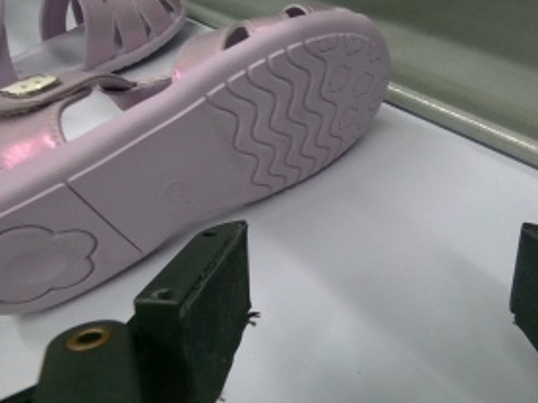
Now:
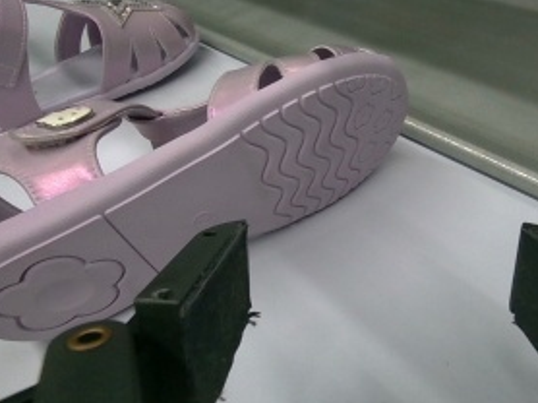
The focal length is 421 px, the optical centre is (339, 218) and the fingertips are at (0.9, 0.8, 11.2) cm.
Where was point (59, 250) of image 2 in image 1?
[23, 220]
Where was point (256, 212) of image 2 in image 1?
[232, 181]
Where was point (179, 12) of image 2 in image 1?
out of view
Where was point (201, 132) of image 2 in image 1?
[165, 96]
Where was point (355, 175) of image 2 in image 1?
[336, 143]
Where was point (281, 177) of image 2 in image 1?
[255, 144]
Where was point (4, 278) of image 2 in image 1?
out of view
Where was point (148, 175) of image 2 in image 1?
[110, 141]
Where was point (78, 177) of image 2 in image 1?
[41, 145]
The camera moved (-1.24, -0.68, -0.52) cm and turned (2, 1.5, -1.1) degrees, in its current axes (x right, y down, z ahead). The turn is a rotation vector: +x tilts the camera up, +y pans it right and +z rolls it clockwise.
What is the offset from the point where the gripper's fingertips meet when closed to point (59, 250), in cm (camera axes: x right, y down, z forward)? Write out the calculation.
Match in image 1: (23, 220)
Lens distortion: small
Corrected for the turn = (23, 220) rotated by (-2, -1.5, 1.1) degrees = (5, 229)
Disparity in x = 5 - 59 = -54 px
Pixels from centre = 5 - 339 = -334 px
Depth = (focal length · move right - pixels from centre · move ahead) / disparity = (421 · (-1.24) - (-334) · (-0.52)) / (-54) = (-522.04 - 173.68) / (-54) = -695.72 / (-54) = 12.9 cm
Right of the camera = (x - centre x) · depth / focal length = (59 - 339) · 12.9 / 421 = -8.6 cm
Down from the camera = (y - centre y) · depth / focal length = (250 - 218) · 12.9 / 421 = 1.0 cm
From the fingertips = (right, down, depth) - fingertips = (-8.6, 1.0, 12.9) - (0.9, 0.8, 11.2) = (-9.5, 0.2, 1.7) cm
Would closing now pinch that exact spot? no
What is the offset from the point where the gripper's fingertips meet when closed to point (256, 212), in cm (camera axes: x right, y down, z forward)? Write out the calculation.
Match in image 1: (232, 181)
Lens distortion: small
Corrected for the turn = (232, 181) rotated by (-2, -1.5, 1.1) degrees = (221, 193)
Disparity in x = 221 - 256 = -35 px
Pixels from centre = 221 - 339 = -118 px
Depth = (focal length · move right - pixels from centre · move ahead) / disparity = (421 · (-1.24) - (-118) · (-0.52)) / (-35) = (-522.04 - 61.36) / (-35) = -583.4 / (-35) = 16.7 cm
Right of the camera = (x - centre x) · depth / focal length = (256 - 339) · 16.7 / 421 = -3.3 cm
Down from the camera = (y - centre y) · depth / focal length = (212 - 218) · 16.7 / 421 = -0.2 cm
From the fingertips = (right, down, depth) - fingertips = (-3.3, -0.2, 16.7) - (0.9, 0.8, 11.2) = (-4.2, -1.0, 5.5) cm
Would closing now pinch that exact spot? no
